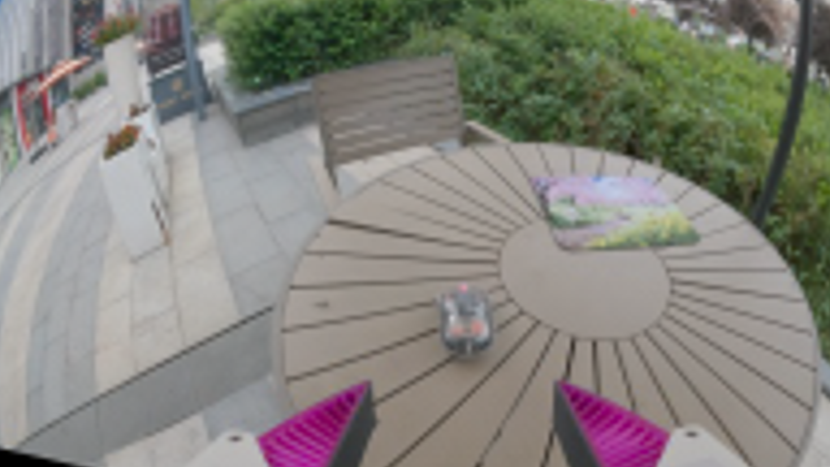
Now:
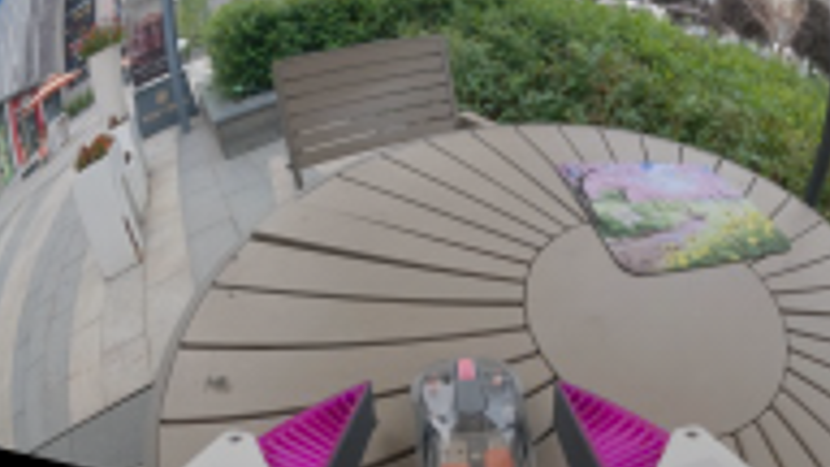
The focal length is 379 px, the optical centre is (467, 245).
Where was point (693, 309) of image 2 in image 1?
[601, 272]
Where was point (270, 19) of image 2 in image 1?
[288, 16]
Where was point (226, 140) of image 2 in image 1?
[246, 130]
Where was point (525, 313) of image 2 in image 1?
[497, 267]
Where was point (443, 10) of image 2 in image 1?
[452, 10]
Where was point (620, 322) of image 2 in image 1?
[551, 276]
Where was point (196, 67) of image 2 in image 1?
[207, 53]
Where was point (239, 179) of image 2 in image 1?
[260, 167]
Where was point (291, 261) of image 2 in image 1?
[357, 237]
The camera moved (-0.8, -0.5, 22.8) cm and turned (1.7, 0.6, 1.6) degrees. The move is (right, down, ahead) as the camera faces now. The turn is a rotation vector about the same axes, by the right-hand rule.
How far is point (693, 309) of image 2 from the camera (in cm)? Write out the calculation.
Match in image 1: (601, 272)
Lens distortion: too large to triangulate
Depth by eye ≈ 27.3 cm
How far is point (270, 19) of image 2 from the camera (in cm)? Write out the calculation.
Match in image 1: (288, 16)
Lens distortion: too large to triangulate
Depth by eye ≈ 242.8 cm
